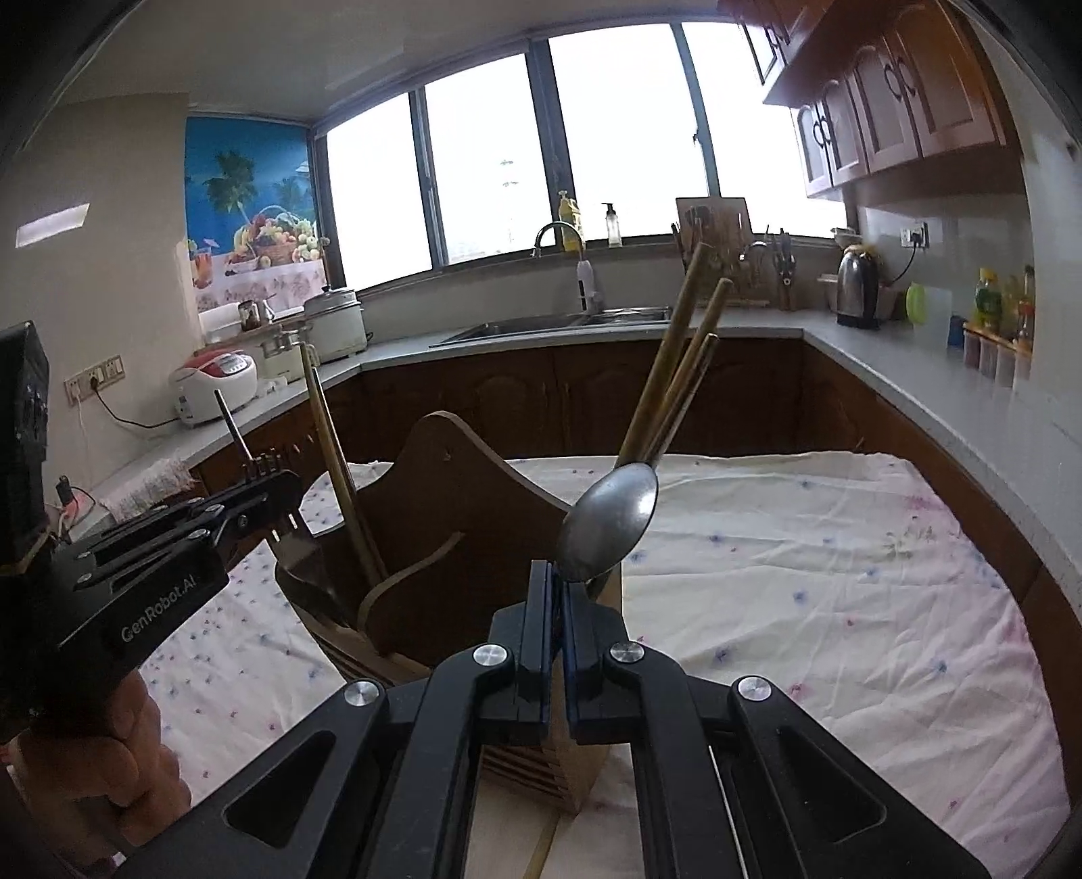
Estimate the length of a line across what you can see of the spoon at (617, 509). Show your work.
Actual size ~ 3.7 cm
Edge pixels: (561, 573), (654, 470)
Size in the image = sqrt((654 - 561)**2 + (573 - 470)**2) = 139 px
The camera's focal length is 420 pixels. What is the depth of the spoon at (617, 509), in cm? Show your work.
Depth = focal length * actual size / size in the image = 420 * 3.7 / 139 = 11.2 cm
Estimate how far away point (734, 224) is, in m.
1.18
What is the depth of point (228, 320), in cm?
125.9
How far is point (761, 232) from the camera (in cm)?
128.2
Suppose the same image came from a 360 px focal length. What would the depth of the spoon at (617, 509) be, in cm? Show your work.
Depth = focal length * actual size / size in the image = 360 * 3.7 / 139 = 9.6 cm
